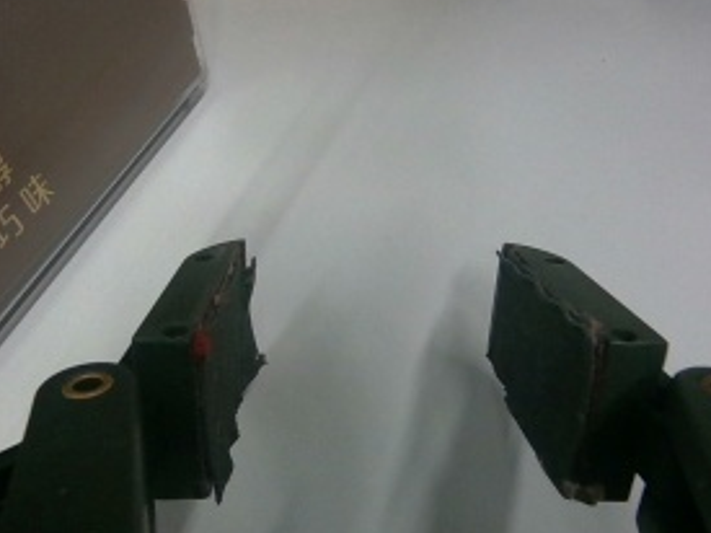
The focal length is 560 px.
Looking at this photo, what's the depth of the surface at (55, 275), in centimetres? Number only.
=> 12.2
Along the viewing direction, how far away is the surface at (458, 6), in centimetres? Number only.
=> 17.9
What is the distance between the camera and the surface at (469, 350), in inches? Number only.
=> 4.6
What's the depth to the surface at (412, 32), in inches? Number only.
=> 6.7
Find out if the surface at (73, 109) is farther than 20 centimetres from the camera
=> No.
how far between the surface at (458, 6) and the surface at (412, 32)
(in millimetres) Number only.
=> 20
